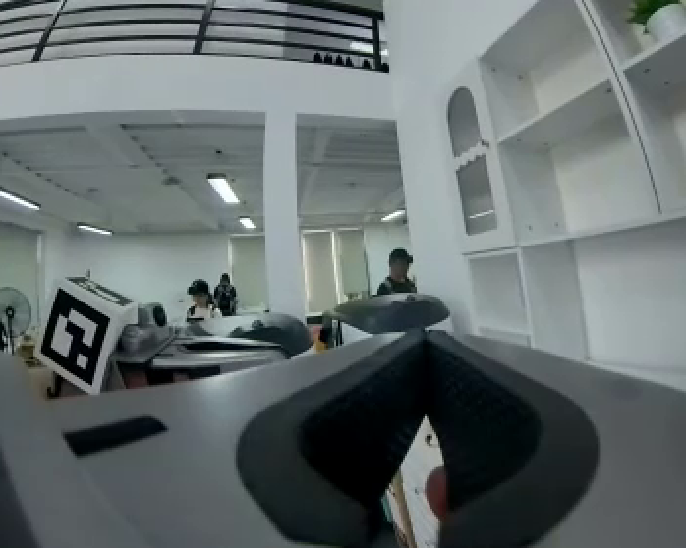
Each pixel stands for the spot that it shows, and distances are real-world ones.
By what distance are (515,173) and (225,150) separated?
313.2cm

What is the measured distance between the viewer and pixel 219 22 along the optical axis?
1945 mm

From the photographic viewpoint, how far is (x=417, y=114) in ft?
5.591

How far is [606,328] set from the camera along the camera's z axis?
2.334 feet

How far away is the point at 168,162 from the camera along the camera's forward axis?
332.0 centimetres

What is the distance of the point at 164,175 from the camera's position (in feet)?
12.134

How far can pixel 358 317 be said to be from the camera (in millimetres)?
1438

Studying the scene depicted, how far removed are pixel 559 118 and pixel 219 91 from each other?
7.034 ft

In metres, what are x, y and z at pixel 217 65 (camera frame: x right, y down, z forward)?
(-1.006, -1.410, 1.819)

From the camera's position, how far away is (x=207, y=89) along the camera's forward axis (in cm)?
183.4

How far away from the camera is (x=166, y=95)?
1787 mm

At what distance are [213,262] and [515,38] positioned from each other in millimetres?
7032

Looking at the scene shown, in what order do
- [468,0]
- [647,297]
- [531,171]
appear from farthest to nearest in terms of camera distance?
[468,0] > [531,171] > [647,297]

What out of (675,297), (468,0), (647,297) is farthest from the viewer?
(468,0)

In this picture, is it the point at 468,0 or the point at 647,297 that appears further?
the point at 468,0

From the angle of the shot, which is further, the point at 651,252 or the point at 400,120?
the point at 400,120

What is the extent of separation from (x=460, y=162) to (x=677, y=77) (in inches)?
28.19

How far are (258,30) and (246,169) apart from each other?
1.797m

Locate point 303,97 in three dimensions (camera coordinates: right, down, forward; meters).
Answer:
(-0.349, -1.263, 1.965)

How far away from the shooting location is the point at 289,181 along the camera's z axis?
201.1cm

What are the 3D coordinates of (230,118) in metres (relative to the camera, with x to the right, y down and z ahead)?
(-0.876, -1.072, 2.002)

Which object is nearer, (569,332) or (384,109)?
(569,332)

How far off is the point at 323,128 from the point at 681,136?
255.2cm
